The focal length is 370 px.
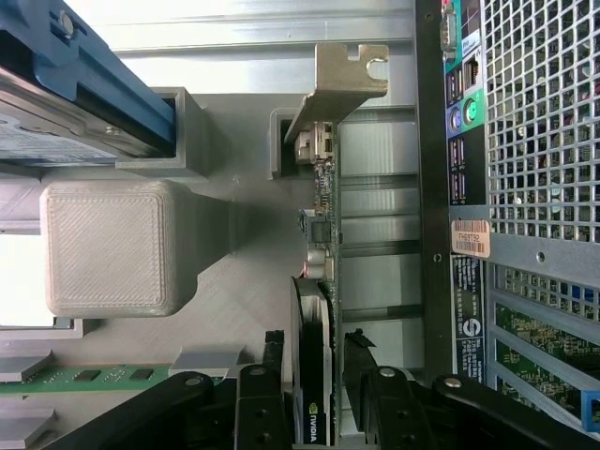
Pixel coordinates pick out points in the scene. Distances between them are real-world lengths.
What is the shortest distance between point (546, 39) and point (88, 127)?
15.6cm

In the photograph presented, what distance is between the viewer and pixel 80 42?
92 millimetres

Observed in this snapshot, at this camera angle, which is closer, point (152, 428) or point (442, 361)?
point (152, 428)

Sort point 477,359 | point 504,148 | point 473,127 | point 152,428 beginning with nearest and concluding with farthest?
1. point 152,428
2. point 504,148
3. point 473,127
4. point 477,359

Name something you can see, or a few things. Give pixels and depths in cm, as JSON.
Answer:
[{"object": "grey holder", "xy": [282, 157], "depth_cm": 17.8}, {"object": "greyish metal end bracket", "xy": [342, 80], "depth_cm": 9.3}, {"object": "gpu", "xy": [317, 272], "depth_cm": 14.7}]

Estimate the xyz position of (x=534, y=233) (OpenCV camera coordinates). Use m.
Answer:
(0.088, 0.002, 0.137)

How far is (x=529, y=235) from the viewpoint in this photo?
5.52 inches

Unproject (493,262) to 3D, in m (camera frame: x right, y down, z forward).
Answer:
(0.087, 0.015, 0.165)

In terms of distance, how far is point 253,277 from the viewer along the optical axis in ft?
0.713

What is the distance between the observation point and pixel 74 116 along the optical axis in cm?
10.7

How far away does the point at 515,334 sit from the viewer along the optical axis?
0.206 m

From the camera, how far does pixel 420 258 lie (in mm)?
222

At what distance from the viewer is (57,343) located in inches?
8.32

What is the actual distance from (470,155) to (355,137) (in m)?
0.066

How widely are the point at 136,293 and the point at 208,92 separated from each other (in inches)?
6.69

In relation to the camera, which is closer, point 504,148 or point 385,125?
point 504,148

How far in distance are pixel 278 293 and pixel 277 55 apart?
5.49 inches

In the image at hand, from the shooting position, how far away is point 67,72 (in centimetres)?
8.9
